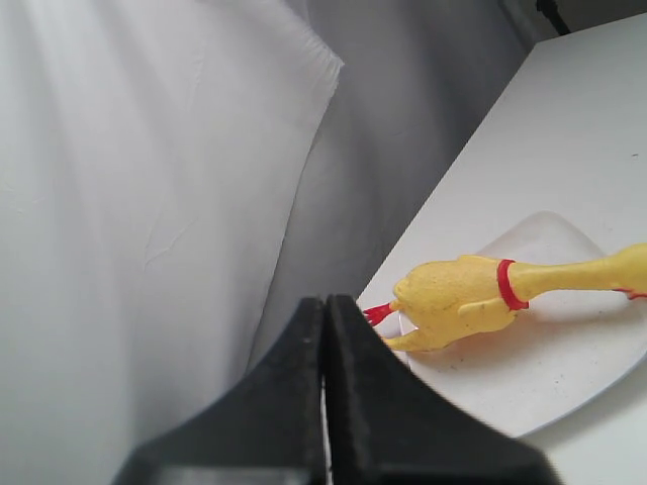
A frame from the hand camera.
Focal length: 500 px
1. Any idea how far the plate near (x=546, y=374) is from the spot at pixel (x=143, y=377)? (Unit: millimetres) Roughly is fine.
~583 millimeters
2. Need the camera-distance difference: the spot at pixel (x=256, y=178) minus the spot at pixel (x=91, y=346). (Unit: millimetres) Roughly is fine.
It's 113 millimeters deeper.
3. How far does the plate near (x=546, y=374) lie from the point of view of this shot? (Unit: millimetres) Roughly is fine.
Roughly 455 millimeters from the viewpoint.
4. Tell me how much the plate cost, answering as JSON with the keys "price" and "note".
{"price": null, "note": "The photo can't show what the plate cost."}
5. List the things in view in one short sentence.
A yellow rubber chicken toy, a white plate, a white tabletop, light grey fabric and a dark gripper are in view.
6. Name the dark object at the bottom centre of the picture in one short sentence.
It looks like part of the gripper that the camera is mounted on.
